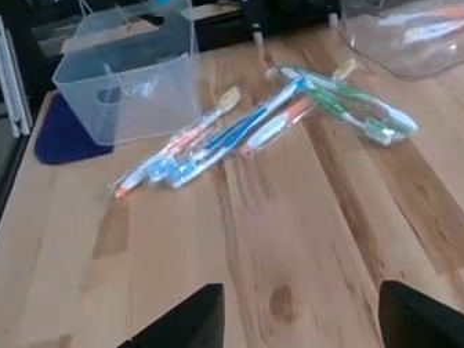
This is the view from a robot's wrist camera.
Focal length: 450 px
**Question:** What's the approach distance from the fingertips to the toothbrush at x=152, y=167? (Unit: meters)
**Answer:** 0.339 m more.

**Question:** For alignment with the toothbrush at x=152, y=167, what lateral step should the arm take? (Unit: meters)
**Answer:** 0.126 m to the left or so.

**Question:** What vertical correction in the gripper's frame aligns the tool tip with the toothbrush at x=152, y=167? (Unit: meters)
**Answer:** The gripper should go 0.051 m down.

